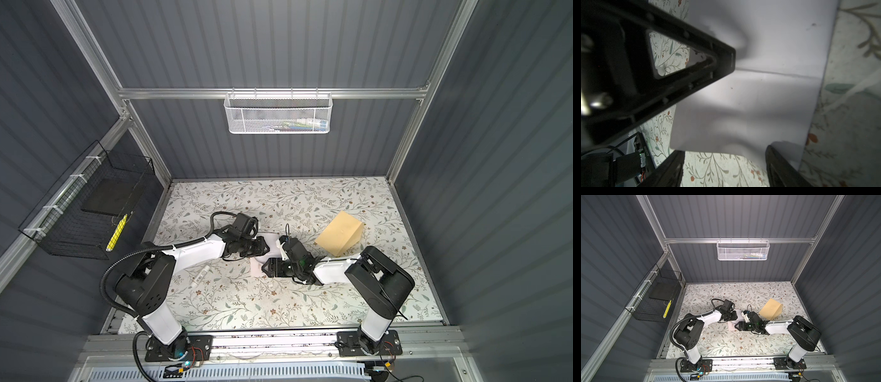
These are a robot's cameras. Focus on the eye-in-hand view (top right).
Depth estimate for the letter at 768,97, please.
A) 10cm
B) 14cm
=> A
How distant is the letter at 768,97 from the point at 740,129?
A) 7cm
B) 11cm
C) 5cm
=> C
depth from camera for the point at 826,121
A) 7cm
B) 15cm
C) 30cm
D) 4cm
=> A
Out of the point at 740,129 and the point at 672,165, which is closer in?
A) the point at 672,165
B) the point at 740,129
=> A
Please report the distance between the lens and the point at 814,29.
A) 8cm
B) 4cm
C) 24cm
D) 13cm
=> A
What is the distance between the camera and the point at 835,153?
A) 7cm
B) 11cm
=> A
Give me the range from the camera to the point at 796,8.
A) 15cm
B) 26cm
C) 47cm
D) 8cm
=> D
